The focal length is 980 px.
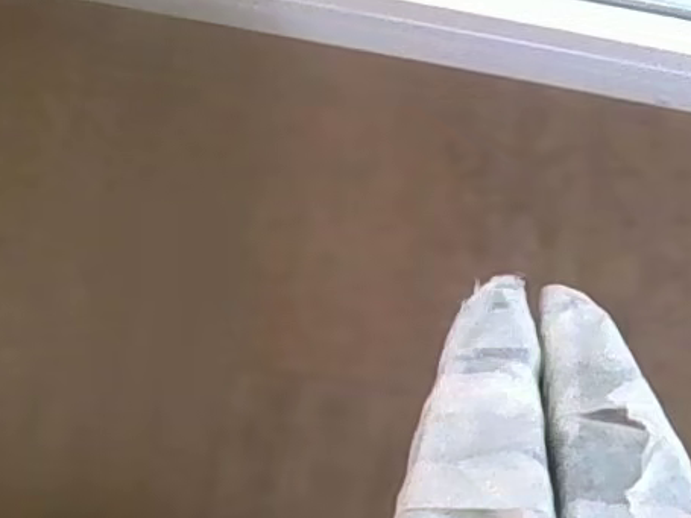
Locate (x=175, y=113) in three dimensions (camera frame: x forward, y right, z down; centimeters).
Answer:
(70.5, -11.5, -9.8)

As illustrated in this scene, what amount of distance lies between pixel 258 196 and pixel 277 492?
20.3cm

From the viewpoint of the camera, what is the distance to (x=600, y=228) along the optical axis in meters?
0.669

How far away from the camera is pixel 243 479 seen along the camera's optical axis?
65.6cm

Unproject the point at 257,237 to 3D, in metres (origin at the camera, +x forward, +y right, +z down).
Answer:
(0.685, -0.058, -0.013)

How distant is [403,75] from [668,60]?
181 millimetres

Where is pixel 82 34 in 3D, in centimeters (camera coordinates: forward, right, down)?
(71.9, -18.0, -15.3)

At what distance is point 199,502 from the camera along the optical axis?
2.151 feet

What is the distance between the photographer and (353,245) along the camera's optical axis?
26.75 inches

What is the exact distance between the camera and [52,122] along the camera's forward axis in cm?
71.0

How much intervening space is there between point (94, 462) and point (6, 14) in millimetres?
318

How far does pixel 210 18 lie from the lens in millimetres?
711

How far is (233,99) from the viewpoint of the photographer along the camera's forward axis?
0.703 m

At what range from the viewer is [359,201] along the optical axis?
68.5cm

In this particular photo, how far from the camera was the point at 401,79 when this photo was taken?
27.45 inches

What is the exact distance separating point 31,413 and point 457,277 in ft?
0.995

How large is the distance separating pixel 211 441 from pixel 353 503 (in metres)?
0.104

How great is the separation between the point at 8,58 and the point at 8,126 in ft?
0.159
